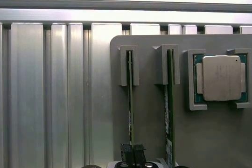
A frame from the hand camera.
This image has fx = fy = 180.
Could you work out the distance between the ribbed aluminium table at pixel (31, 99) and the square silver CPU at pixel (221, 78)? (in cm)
18.6

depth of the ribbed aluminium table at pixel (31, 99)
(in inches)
7.2

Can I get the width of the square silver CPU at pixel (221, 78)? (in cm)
3.9

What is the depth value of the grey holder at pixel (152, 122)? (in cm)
18.2

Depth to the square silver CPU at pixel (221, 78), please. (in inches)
6.8

